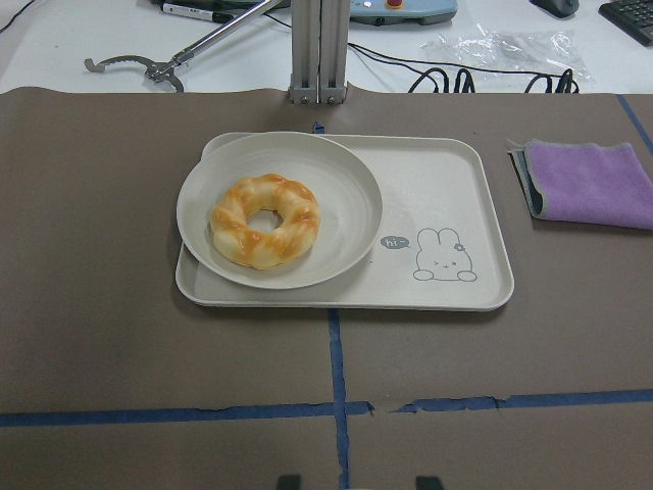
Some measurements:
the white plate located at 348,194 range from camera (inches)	19.5
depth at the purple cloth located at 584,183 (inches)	20.1
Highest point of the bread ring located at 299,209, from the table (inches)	1.4
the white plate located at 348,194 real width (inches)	7.7
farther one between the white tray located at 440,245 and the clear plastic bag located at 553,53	clear plastic bag
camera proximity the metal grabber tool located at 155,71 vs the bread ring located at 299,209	bread ring
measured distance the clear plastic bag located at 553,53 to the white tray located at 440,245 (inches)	24.7
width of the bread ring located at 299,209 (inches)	4.0
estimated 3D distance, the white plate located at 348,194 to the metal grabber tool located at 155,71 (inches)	18.5
